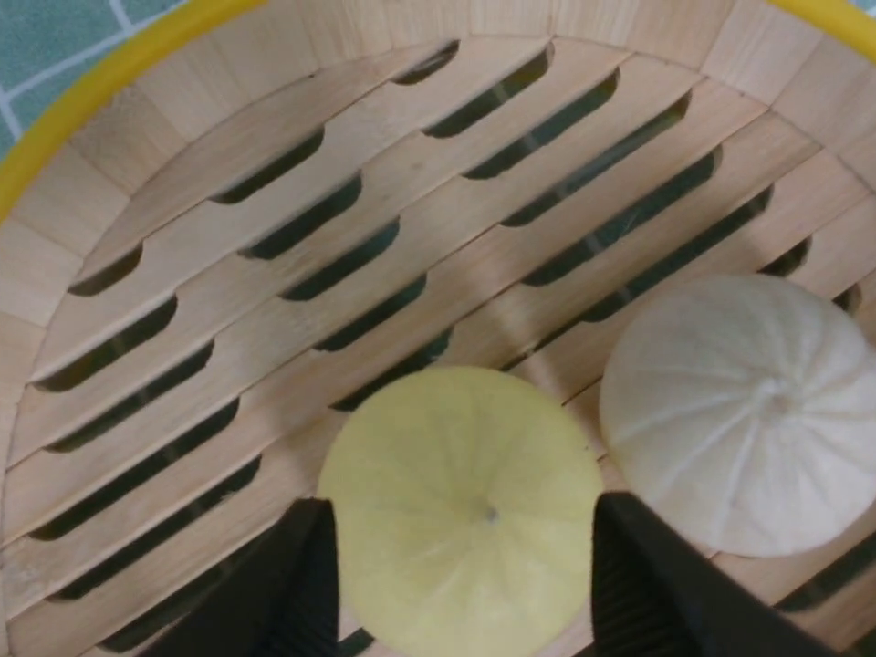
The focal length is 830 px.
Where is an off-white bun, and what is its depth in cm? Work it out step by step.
Position in the image: (747, 415)
Endpoints: (642, 313), (862, 513)
Apparent size = √((862 - 642)² + (513 - 313)²) = 297 px
True size ≈ 5.1 cm
Distance = focal length · true size / apparent size = 830 · 5.1 / 297 = 14.3 cm
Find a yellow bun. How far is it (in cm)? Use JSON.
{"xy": [460, 511], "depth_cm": 13.9}
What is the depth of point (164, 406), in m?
0.184
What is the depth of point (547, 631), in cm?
14.3
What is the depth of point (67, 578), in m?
0.176
